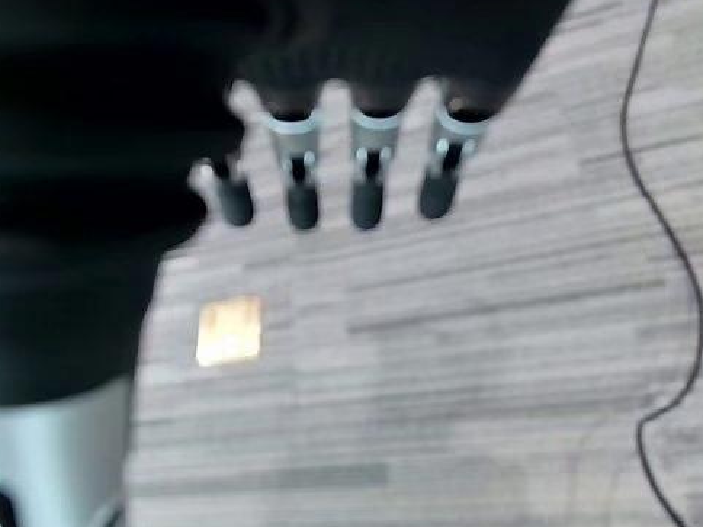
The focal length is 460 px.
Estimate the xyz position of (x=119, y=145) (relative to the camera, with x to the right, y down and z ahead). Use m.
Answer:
(-0.035, -0.017, 0.069)

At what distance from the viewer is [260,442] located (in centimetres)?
62.4

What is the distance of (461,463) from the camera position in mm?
536

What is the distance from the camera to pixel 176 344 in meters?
0.75

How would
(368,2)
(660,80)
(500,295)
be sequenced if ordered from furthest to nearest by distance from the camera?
(660,80), (500,295), (368,2)

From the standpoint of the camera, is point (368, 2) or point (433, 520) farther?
point (433, 520)

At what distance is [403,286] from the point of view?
2.198ft

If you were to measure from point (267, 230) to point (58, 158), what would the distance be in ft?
2.48

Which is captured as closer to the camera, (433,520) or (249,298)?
(433,520)

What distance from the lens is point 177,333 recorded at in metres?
0.77

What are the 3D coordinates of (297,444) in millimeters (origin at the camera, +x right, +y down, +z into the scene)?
(-74, 246, 607)

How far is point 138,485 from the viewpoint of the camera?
0.66 m

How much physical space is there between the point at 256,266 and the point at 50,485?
0.64 meters

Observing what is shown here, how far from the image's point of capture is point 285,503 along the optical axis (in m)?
0.58

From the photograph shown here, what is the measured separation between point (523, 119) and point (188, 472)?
0.74 metres

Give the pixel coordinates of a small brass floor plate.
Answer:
(230,328)

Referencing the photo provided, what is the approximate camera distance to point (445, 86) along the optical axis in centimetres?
10.6

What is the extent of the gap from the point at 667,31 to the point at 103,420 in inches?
36.48
